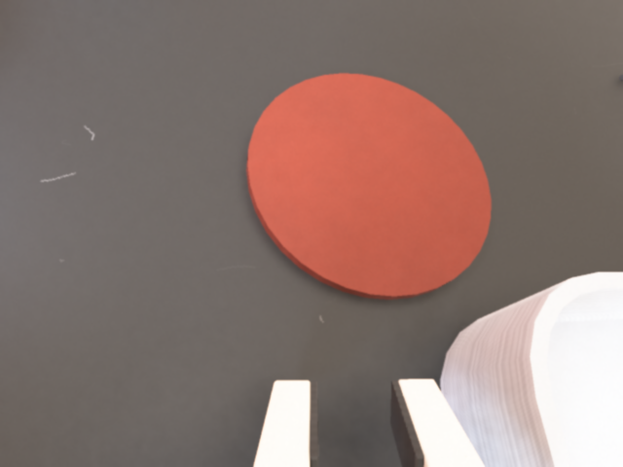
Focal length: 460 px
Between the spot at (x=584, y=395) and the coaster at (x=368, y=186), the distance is 99 millimeters.
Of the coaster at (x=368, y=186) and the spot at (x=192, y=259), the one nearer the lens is the spot at (x=192, y=259).
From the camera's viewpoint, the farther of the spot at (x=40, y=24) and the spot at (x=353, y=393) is the spot at (x=40, y=24).
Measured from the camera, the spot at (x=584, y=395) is 150 millimeters away.
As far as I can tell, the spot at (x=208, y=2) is 187 millimeters from the camera.
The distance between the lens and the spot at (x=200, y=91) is 168 millimeters.
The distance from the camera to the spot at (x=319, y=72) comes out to 185 millimeters.
